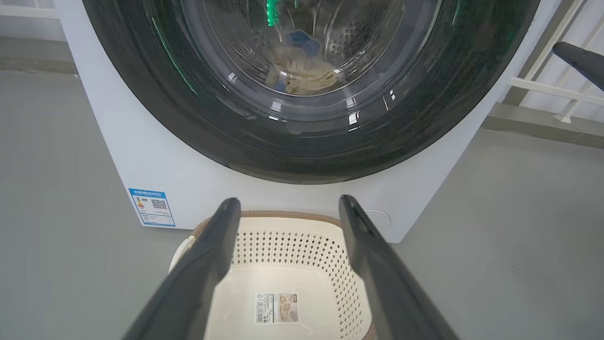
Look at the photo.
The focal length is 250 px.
The 3D distance between the basket at [297, 252] and the washing machine door at [297, 150] comes to 24.2 cm.
Taking depth into account, the point at [452, 93] and the point at [457, 25] are 7.8 cm apart.
Of the point at [452, 93] and the point at [498, 264], the camera is farther from the point at [498, 264].
How much farther the basket at [297, 252] is than the washing machine door at [297, 150] from the camera: 14.4 cm.
Comparing the point at [153, 160] with the point at [204, 86], the object at greater depth is the point at [153, 160].
